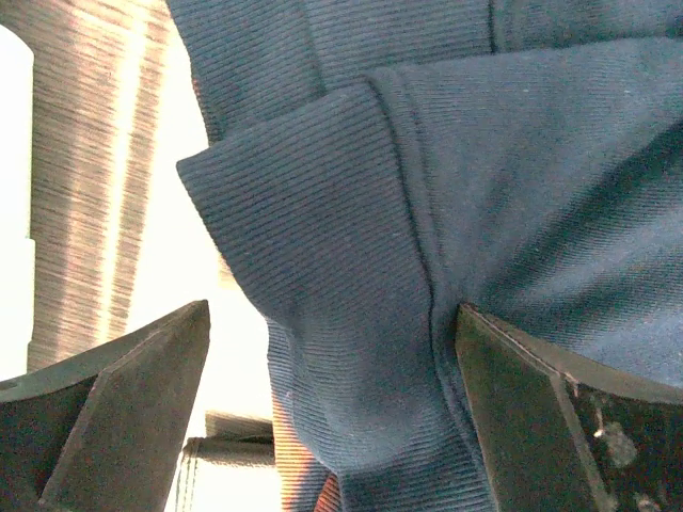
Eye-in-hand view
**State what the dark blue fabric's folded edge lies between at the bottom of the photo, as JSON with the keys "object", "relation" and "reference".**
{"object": "dark blue fabric", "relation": "between", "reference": "gripper fingers"}

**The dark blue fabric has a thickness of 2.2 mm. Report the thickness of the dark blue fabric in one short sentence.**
The dark blue fabric is 2.2 mm thick.

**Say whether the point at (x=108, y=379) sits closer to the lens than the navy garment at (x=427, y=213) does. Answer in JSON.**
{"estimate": true}

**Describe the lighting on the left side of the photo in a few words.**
Very bright, with overexposed white areas.

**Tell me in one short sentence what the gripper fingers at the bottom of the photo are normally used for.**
They are used for grasping and holding objects.

